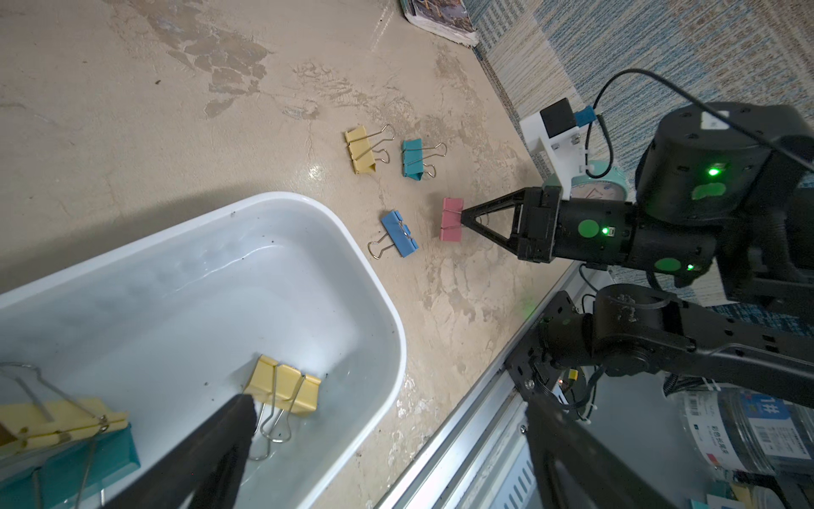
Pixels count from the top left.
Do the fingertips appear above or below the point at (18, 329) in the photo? below
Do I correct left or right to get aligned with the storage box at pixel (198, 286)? left
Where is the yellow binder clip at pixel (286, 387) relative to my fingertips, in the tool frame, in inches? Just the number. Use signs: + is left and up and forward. (3.1, -3.7, 3.2)
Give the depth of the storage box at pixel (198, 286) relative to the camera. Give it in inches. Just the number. 8.3
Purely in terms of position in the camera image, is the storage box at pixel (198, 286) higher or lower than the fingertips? higher
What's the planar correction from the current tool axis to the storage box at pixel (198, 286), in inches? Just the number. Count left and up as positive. (5.7, -1.3)
